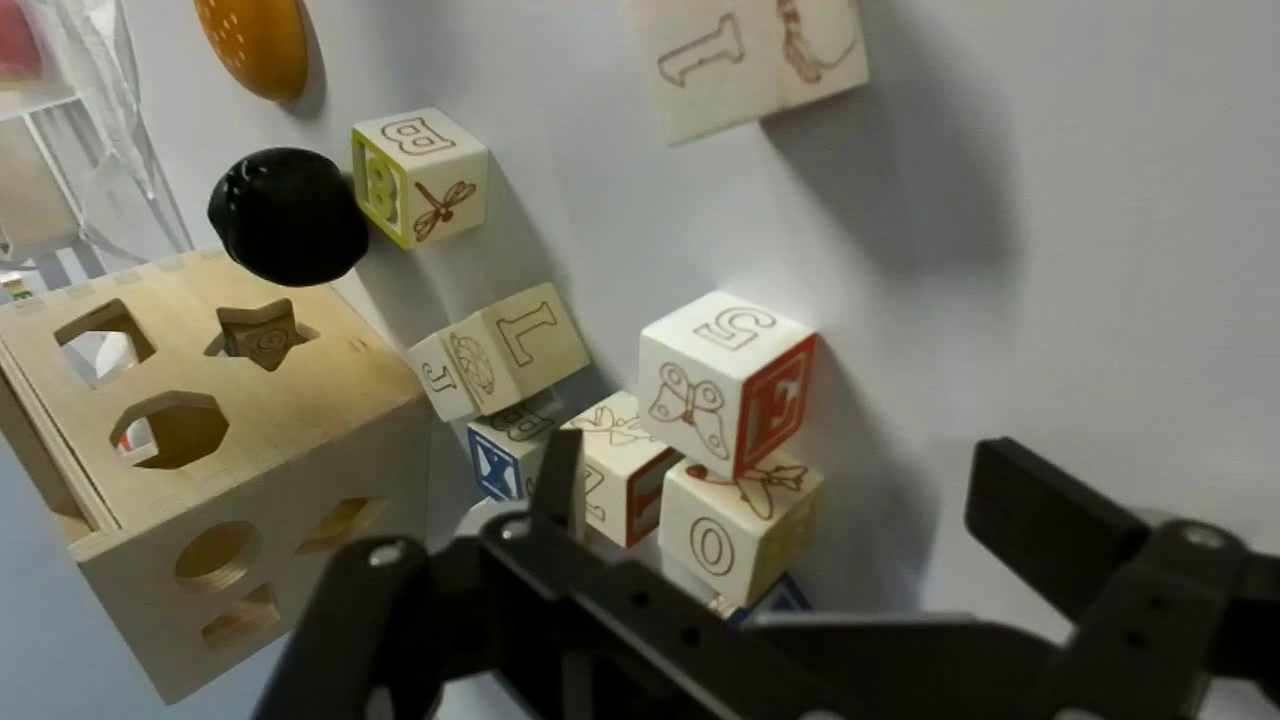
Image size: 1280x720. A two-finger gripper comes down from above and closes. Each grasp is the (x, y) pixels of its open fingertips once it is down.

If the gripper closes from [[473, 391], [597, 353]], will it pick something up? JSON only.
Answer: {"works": true}

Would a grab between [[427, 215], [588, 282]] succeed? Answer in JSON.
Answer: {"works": false, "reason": "slips"}

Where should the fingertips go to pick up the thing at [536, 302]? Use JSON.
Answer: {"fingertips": [[445, 312], [596, 391]]}

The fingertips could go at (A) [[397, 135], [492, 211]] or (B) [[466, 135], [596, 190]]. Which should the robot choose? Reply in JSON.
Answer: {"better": "A", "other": "finger_hits_object"}

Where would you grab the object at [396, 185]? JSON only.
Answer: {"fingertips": [[403, 79], [478, 258]]}

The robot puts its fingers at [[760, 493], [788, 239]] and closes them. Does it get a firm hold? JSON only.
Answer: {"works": false, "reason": "blocked"}

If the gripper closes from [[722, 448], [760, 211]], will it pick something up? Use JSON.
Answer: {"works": false, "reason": "blocked"}

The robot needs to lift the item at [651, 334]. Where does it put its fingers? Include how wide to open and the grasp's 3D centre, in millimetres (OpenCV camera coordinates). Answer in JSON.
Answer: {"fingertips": [[650, 307], [854, 436]], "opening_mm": 66, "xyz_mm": [25, 0, 188]}

